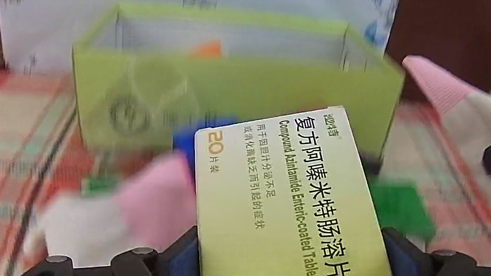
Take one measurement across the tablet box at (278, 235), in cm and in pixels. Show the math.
Physical span ≈ 6.3 cm
Edge pixels: (199, 241), (380, 228)
Apparent span = √((380 − 199)² + (241 − 228)²) = 181 px
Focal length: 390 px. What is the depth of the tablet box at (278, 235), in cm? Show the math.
Depth = focal length × physical span ÷ apparent span = 390 × 6.3 ÷ 181 = 13.6 cm
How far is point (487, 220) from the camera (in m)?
0.366
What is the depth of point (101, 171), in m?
0.300
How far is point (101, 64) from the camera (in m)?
0.273
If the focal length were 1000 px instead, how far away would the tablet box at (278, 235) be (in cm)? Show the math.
Depth = focal length × physical span ÷ apparent span = 1000 × 6.3 ÷ 181 = 34.8 cm
